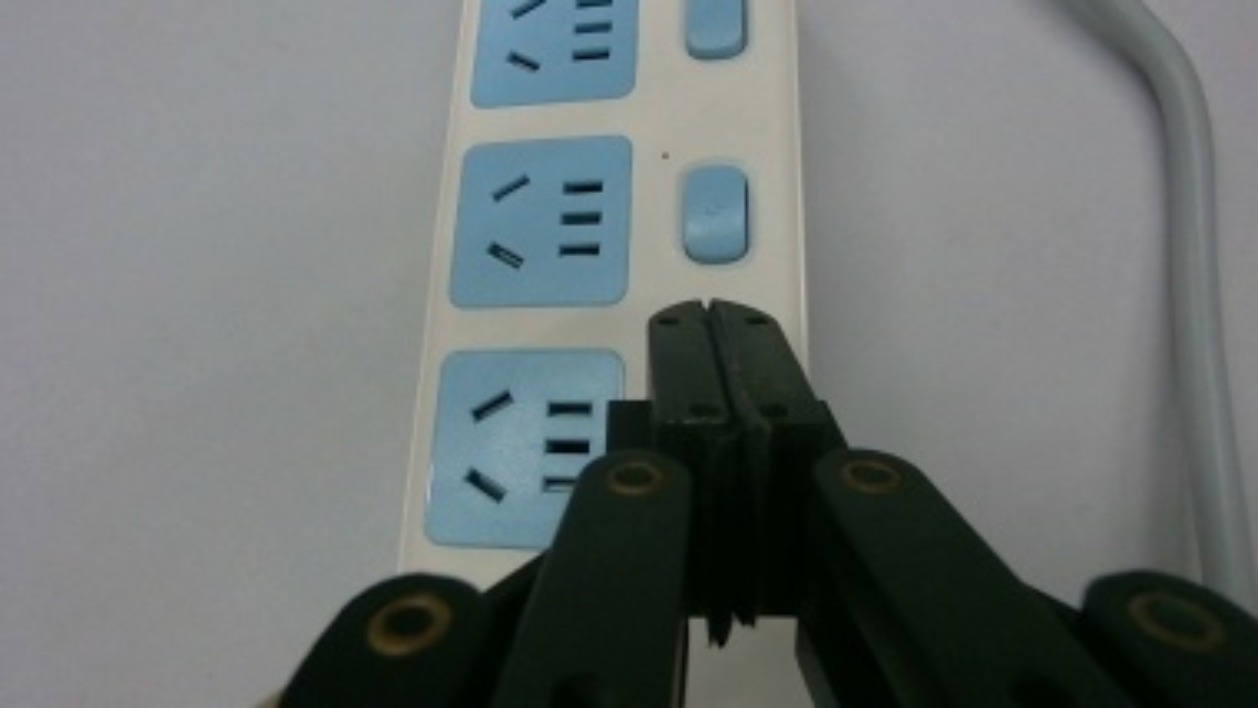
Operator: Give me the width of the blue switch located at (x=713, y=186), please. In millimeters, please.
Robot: ~11 mm
